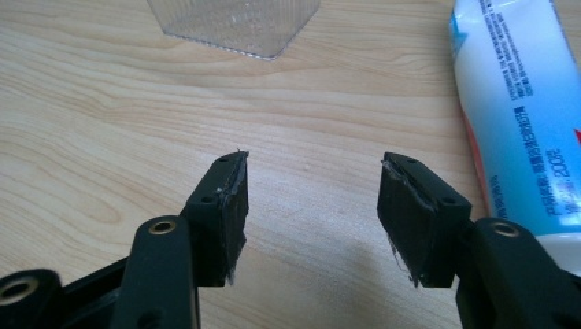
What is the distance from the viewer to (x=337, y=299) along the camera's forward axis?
0.369 feet

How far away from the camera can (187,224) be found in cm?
6.7

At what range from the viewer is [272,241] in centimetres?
12.7

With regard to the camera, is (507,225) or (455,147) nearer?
(507,225)

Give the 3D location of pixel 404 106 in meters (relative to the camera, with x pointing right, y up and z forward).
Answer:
(0.064, 0.032, 0.164)

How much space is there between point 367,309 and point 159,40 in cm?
22.1

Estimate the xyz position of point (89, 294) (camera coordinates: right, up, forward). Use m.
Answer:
(-0.041, -0.027, 0.060)

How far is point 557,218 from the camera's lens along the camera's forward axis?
0.293 ft

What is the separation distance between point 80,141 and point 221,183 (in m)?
0.13

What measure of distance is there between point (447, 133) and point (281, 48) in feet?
0.37

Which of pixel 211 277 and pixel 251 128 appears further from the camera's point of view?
pixel 251 128

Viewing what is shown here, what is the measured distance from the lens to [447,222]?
0.07m

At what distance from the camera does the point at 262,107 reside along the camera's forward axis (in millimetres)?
172

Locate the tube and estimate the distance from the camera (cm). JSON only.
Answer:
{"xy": [521, 117], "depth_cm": 11.2}

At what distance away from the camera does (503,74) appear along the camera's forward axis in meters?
0.13

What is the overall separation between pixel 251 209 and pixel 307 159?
0.122 feet

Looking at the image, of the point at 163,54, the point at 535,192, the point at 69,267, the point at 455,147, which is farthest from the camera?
the point at 163,54

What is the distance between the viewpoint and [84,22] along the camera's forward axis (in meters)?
0.24
